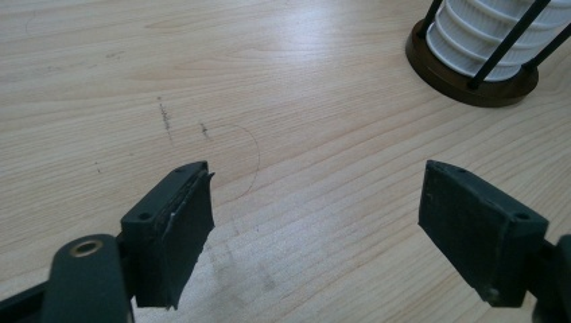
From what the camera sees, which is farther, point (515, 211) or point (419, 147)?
point (419, 147)

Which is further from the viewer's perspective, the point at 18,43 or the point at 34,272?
the point at 18,43

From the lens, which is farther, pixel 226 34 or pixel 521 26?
pixel 226 34

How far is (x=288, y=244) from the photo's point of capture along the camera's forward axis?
0.155 m

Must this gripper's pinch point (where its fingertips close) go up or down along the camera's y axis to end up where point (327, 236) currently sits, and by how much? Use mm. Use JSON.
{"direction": "down", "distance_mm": 33}

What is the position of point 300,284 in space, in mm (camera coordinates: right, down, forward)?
(7, 61, 145)

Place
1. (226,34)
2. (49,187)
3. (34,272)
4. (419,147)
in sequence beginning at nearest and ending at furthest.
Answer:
(34,272) → (49,187) → (419,147) → (226,34)

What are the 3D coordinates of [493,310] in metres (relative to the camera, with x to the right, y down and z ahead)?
(0.104, 0.074, 0.145)

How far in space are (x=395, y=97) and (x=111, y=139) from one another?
19.8 cm

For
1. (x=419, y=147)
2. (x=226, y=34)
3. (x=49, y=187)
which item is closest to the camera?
(x=49, y=187)

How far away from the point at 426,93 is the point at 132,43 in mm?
232

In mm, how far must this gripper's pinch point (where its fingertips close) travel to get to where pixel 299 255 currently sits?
57

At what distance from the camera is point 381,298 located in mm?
145

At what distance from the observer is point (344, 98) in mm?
216

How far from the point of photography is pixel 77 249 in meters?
0.062

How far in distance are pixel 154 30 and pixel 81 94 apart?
0.081 meters

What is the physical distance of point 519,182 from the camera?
0.628 ft

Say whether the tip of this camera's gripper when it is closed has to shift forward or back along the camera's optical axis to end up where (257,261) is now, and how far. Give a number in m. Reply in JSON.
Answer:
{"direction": "forward", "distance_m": 0.035}

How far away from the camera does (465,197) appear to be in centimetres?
7.8

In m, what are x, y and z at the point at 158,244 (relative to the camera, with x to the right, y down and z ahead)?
(-0.028, 0.018, 0.065)

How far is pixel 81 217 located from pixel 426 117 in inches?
8.98

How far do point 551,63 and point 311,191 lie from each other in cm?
27.1

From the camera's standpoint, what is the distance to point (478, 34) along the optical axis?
0.660 feet

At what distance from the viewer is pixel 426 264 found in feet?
0.512

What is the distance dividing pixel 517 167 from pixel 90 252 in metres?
0.243

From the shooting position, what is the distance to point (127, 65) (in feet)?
0.694

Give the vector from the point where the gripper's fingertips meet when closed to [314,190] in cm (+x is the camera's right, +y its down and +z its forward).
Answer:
(0.7, 1.0, 6.0)
